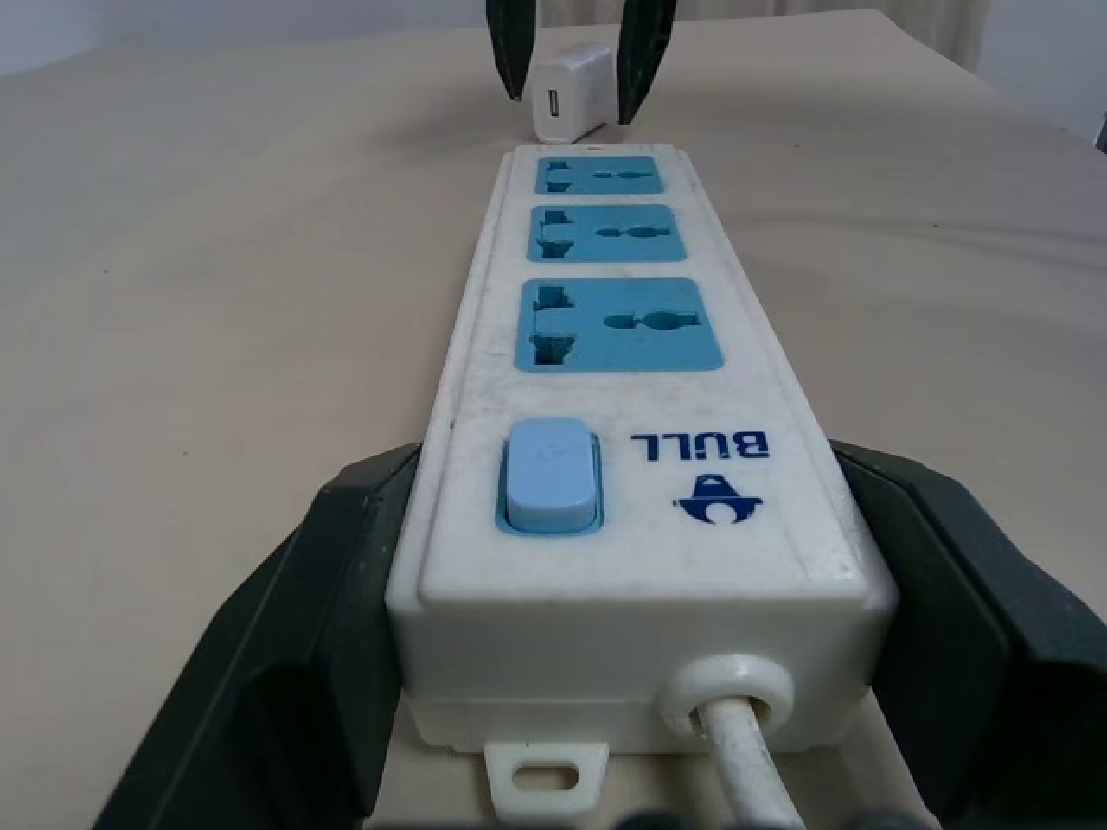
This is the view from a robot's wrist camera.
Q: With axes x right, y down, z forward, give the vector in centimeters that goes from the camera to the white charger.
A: (0.7, -13.8, 27.8)
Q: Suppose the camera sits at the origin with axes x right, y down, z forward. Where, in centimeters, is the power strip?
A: (0.9, 1.4, 7.5)
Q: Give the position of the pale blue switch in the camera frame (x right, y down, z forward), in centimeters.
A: (0.0, 0.5, 8.1)
